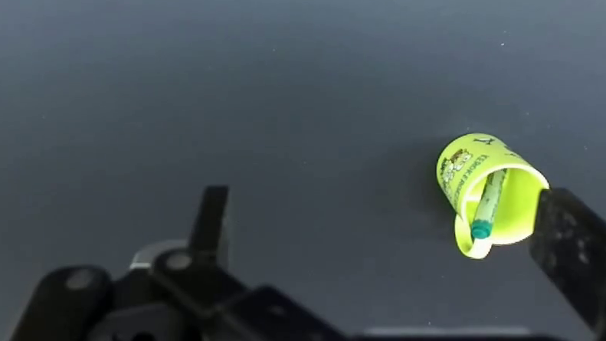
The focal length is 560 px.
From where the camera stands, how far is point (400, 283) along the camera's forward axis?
700mm

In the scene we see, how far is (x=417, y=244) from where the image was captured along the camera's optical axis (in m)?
0.680

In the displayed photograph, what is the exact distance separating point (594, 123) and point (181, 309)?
0.635 m

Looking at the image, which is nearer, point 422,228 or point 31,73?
point 31,73

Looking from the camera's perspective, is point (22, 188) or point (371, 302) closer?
point (22, 188)

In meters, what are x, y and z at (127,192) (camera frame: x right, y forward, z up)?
(-0.200, 0.633, -0.025)

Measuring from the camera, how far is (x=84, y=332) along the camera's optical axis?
96 millimetres

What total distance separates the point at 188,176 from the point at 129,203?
0.077 metres

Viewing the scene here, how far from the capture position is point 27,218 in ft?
2.098

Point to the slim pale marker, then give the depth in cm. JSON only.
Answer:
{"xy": [489, 201], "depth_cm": 57.0}

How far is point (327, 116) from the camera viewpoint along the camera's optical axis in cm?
61.2

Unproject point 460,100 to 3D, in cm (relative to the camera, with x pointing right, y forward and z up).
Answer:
(17.1, 61.4, 7.6)

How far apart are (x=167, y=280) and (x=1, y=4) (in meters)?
0.553

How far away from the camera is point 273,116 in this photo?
0.608m

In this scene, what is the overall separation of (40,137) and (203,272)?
56.2 cm

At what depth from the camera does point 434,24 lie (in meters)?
0.581

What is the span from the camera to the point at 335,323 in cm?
71.7

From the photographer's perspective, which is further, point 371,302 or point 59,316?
point 371,302
